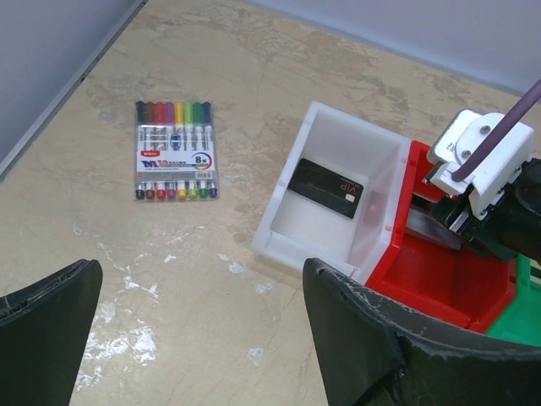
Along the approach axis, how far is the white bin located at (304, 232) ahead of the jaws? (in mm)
184 millimetres
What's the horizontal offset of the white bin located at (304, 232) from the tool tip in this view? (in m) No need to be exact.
Right: 0.11 metres
